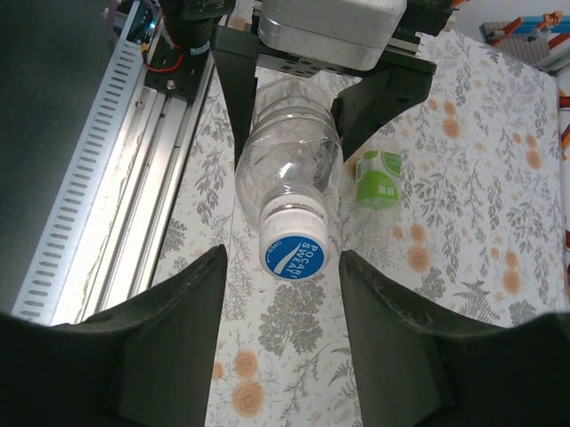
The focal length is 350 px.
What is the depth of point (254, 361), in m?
0.445
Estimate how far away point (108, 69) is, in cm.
47.0
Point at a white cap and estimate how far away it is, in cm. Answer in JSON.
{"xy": [294, 233], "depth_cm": 13.7}
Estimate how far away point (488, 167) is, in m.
0.651
